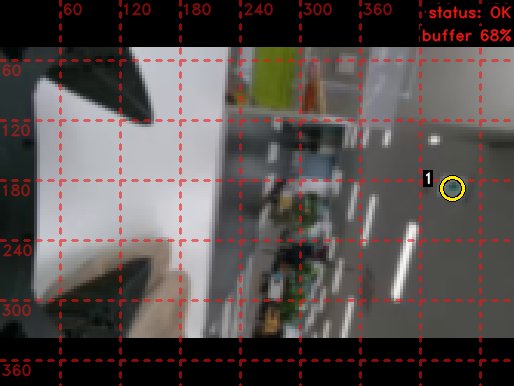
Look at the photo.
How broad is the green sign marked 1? I'd put it at 0.25 metres.
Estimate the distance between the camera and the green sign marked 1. Somewhere near 2.74 metres.
